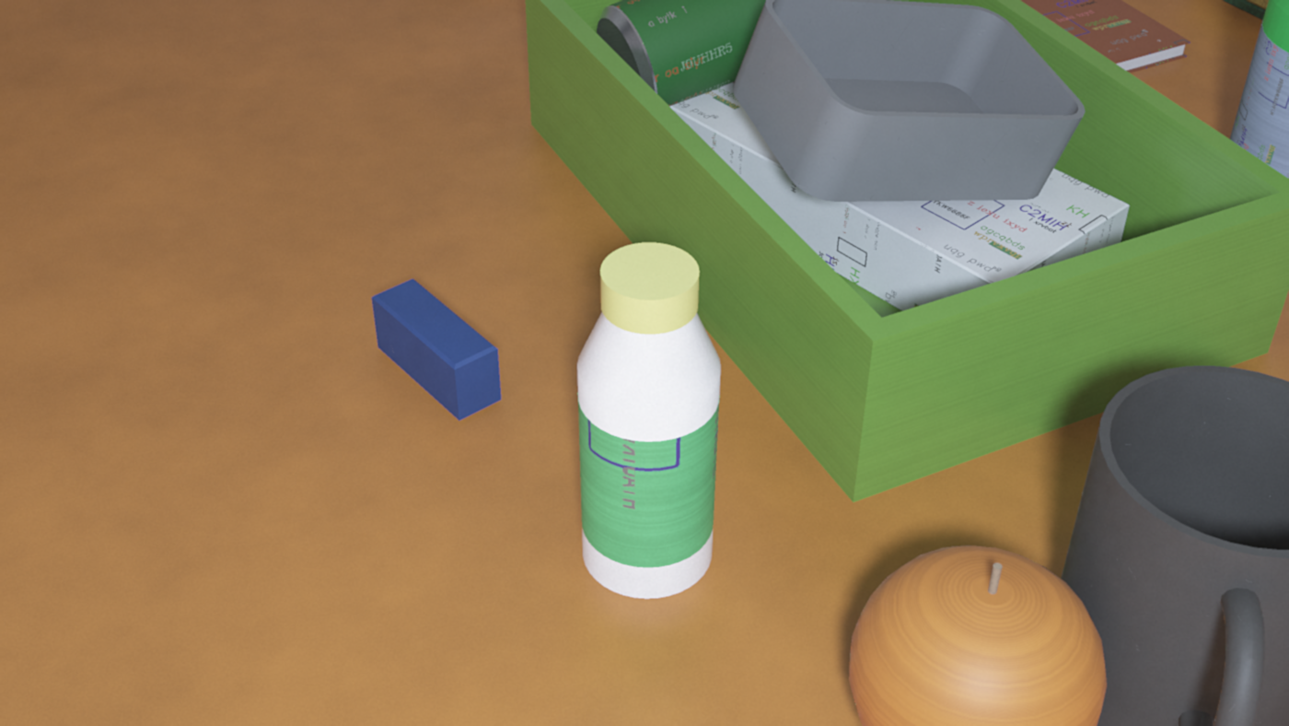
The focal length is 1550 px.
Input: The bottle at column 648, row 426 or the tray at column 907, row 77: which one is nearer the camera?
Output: The bottle is in front.
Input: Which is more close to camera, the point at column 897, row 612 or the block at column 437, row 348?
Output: I'd say the point at column 897, row 612.
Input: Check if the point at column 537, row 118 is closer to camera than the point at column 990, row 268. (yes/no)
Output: No
